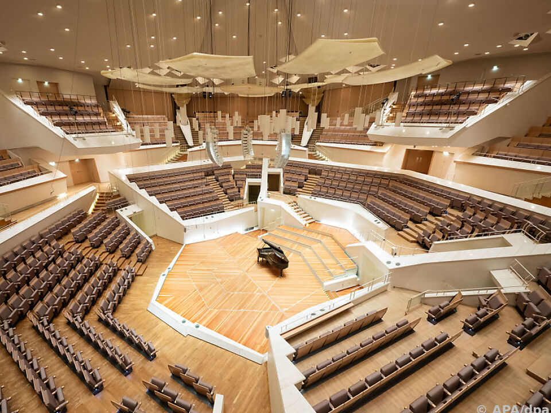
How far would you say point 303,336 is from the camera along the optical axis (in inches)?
188

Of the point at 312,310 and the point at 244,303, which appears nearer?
the point at 312,310

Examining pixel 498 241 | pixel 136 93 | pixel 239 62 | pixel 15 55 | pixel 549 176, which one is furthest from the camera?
pixel 136 93

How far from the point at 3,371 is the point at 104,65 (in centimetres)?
1194

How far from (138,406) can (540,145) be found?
1343cm

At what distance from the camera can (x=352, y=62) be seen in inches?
144

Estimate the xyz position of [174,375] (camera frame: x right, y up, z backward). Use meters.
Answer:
(-1.76, -2.94, -4.32)

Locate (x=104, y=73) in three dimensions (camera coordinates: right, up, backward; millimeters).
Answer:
(-3869, 3011, -5621)

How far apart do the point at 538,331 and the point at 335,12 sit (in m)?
8.20

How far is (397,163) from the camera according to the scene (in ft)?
41.7

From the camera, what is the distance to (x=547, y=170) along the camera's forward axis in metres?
7.63

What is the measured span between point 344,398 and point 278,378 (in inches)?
35.4

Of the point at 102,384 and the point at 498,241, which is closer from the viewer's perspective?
the point at 102,384

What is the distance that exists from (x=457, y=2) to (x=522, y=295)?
21.3 ft

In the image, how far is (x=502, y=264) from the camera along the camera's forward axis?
5.56 m

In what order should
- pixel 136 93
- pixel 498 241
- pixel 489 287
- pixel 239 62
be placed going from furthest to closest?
pixel 136 93 > pixel 498 241 > pixel 489 287 > pixel 239 62

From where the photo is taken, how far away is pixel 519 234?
20.7 feet

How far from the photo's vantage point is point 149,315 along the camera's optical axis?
604 centimetres

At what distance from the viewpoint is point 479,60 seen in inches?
436

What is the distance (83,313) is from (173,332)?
205cm

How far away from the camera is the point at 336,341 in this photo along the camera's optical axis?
458cm

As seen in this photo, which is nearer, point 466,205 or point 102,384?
point 102,384

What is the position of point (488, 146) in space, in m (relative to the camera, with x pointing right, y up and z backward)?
(8.81, 2.48, -10.25)
